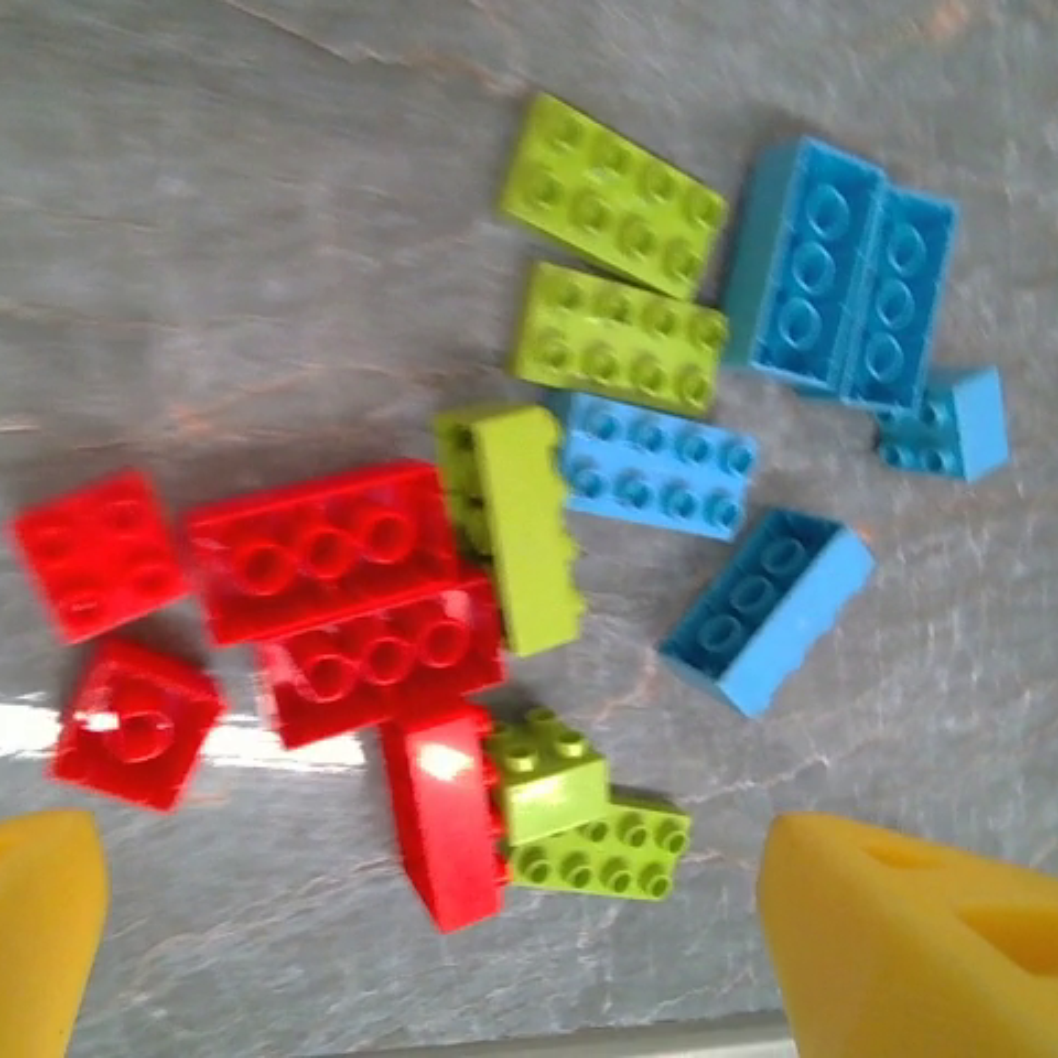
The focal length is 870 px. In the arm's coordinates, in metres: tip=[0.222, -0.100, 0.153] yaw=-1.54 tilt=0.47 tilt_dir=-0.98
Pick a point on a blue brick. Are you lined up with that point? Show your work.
Blue brick: pixel (799, 567)
Spot straight below the gripper: (227, 577)
Error right in the image: about 0.170 m
Error up in the image: about -0.014 m
Image right, in the arm's axes = (cos(yaw), sin(yaw)) = (cos(-1.54), sin(-1.54)) = (0.031, -1.000)
Image up, in the arm's axes = (-sin(yaw), cos(yaw)) = (1.000, 0.031)
Move = error right * image right + error up * image up = 0.170 * (0.031, -1.000) + (-0.014) * (1.000, 0.031) = (-0.009, -0.170) m
Goal = tip + move = (0.222, -0.100) + (-0.009, -0.170) = (0.213, -0.270) m
Distance to move = sqrt((-0.009)^2 + (-0.170)^2) = 0.170 m
Lined up (within 0.02 m)? 0.170 >= 0.02, so no
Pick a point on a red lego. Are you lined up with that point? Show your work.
Red lego: pixel (100, 556)
Spot straight below the gripper: (227, 577)
Error right in the image: about -0.029 m
Error up in the image: about 0.009 m
Image right, in the arm's axes = (cos(yaw), sin(yaw)) = (cos(-1.54), sin(-1.54)) = (0.031, -1.000)
Image up, in the arm's axes = (-sin(yaw), cos(yaw)) = (1.000, 0.031)
Move = error right * image right + error up * image up = -0.029 * (0.031, -1.000) + 0.009 * (1.000, 0.031) = (0.008, 0.029) m
Goal = tip + move = (0.222, -0.100) + (0.008, 0.029) = (0.230, -0.071) m
Distance to move = sqrt(0.008^2 + 0.029^2) = 0.030 m
Lined up (within 0.02 m)? 0.030 >= 0.02, so no
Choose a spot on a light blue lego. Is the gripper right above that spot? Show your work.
Light blue lego: pixel (955, 435)
Spot straight below the gripper: (227, 577)
Error right in the image: about 0.225 m
Error up in the image: about 0.023 m
Image right, in the arm's axes = (cos(yaw), sin(yaw)) = (cos(-1.54), sin(-1.54)) = (0.031, -1.000)
Image up, in the arm's axes = (-sin(yaw), cos(yaw)) = (1.000, 0.031)
Move = error right * image right + error up * image up = 0.225 * (0.031, -1.000) + 0.023 * (1.000, 0.031) = (0.030, -0.224) m
Goal = tip + move = (0.222, -0.100) + (0.030, -0.224) = (0.252, -0.324) m
Distance to move = sqrt(0.030^2 + (-0.224)^2) = 0.226 m
Lined up (within 0.02 m)? 0.226 >= 0.02, so no
